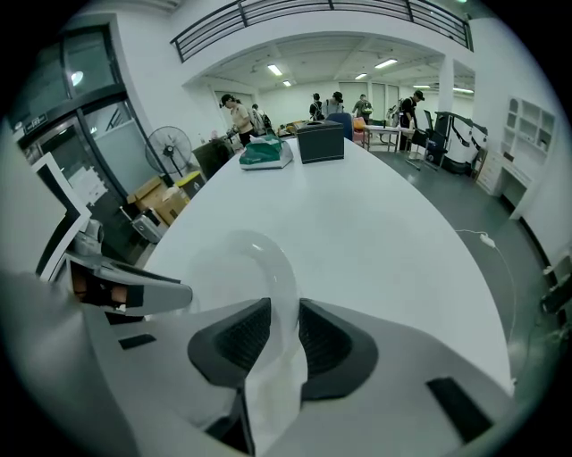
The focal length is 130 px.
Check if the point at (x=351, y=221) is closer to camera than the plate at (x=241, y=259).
no
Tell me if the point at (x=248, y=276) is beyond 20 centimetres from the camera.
no
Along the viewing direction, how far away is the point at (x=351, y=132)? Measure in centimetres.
109.1 centimetres
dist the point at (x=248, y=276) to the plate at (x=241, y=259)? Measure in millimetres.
21 millimetres
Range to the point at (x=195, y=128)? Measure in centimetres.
207.0 centimetres
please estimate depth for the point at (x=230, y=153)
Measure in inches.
93.4 inches
